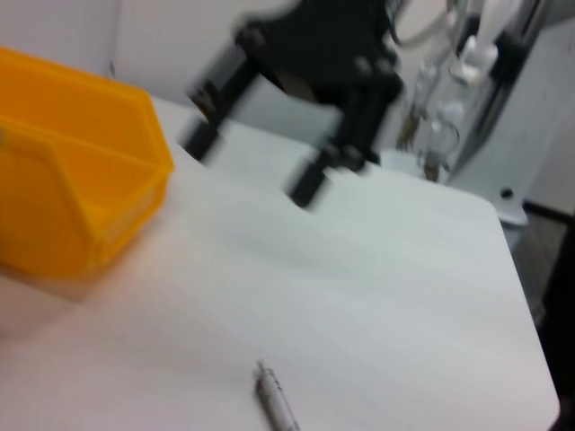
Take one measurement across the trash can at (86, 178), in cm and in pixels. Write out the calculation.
True size ≈ 18.2 cm
Opposite edges: (86, 73), (86, 287)
Size in pixels = 287 − 73 = 214 px
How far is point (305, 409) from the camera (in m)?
0.36
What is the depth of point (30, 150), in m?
0.35
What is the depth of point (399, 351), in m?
0.44
